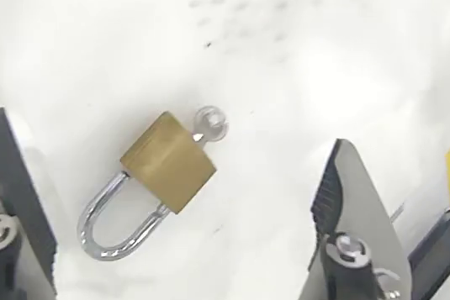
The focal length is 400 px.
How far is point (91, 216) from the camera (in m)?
0.200
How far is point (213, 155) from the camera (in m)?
0.230
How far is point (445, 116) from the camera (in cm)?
37.7
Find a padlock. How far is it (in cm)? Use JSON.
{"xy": [166, 160], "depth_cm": 18.4}
